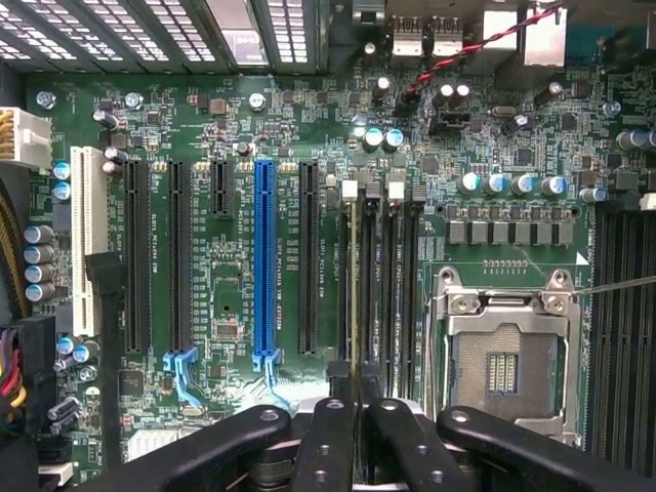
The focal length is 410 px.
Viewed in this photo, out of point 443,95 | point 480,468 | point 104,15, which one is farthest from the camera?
point 443,95

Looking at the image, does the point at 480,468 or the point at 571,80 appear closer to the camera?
the point at 480,468

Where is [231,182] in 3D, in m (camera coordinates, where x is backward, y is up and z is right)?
(-0.192, 0.032, -0.045)

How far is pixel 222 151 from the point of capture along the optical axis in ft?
0.634

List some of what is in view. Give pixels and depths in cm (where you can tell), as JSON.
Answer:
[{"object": "empty CPU socket", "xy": [507, 359], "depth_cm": 19.6}, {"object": "ram", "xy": [353, 298]}]

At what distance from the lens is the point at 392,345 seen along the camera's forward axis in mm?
195

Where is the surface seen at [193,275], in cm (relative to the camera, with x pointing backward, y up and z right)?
(-19.6, -1.2, -6.5)

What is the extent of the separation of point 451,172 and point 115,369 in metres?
0.187

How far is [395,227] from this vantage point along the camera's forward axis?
0.192m

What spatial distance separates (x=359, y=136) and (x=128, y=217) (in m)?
0.115

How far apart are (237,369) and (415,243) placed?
0.348 ft

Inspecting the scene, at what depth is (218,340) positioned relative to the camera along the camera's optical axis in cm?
19.7

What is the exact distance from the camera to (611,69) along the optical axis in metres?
0.191

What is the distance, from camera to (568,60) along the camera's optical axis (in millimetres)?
190

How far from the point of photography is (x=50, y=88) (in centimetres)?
19.1

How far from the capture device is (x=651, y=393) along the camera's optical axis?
0.197 m

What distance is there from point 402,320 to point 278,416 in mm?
109

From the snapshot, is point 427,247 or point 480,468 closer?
point 480,468
